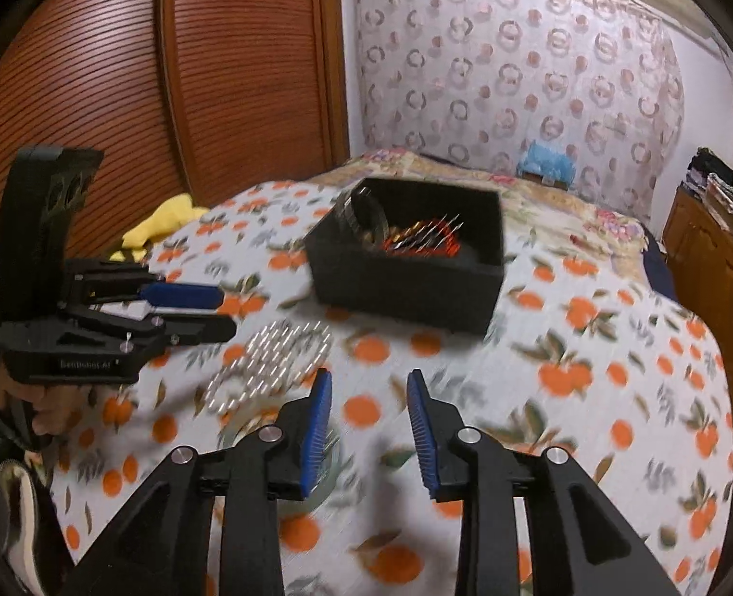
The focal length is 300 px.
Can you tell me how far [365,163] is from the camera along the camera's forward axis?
1.257m

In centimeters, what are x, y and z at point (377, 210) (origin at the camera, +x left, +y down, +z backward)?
(-1.0, -8.0, -26.3)

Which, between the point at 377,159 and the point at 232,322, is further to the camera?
the point at 377,159

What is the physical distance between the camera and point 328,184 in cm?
103.9

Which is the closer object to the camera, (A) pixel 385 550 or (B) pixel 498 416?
(A) pixel 385 550

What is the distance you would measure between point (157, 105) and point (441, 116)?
1760 millimetres

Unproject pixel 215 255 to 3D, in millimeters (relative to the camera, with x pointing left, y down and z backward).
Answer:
(166, -47, -293)

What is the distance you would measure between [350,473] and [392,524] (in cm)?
3.5

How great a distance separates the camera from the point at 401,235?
25.9 cm

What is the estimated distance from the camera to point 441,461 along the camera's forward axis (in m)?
0.070

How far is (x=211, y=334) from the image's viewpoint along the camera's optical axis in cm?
15.3

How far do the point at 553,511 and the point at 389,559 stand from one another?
9.2cm

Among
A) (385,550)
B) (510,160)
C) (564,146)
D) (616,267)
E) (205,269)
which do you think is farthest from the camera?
(510,160)

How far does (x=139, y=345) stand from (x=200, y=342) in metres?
0.040

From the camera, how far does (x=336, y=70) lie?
164.0 centimetres

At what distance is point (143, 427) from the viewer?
0.474ft

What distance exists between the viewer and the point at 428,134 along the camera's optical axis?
186.4 centimetres

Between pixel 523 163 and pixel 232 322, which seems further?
pixel 523 163

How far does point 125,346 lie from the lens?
95 millimetres

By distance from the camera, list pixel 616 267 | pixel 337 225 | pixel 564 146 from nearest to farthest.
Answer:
pixel 337 225 < pixel 616 267 < pixel 564 146

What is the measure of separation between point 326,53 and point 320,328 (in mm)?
1364

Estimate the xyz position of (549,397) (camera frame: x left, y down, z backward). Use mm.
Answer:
(-112, 61, -149)

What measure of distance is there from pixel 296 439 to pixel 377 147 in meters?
2.402
